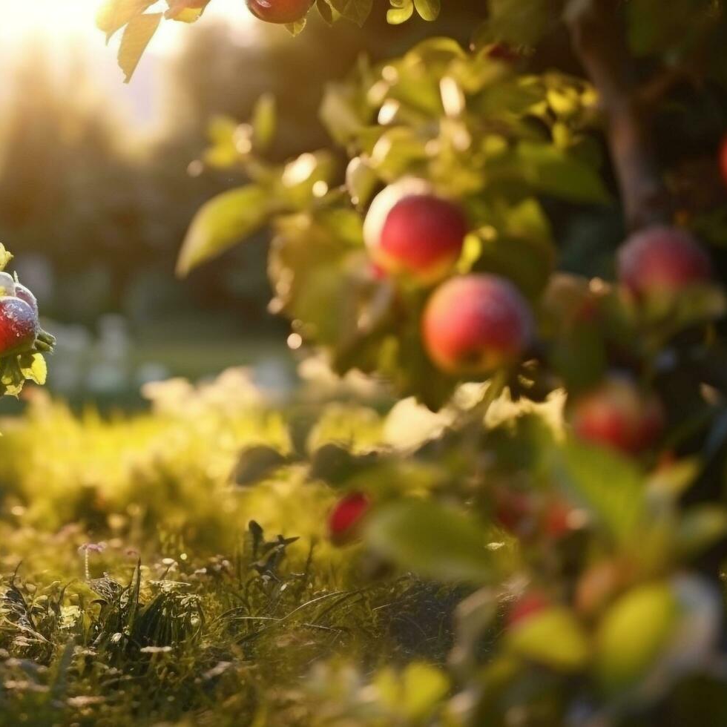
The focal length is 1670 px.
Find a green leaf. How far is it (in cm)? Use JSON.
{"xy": [431, 541], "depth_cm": 103.3}
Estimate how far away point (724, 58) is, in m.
1.235
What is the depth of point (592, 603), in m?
1.024
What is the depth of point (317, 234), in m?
1.187
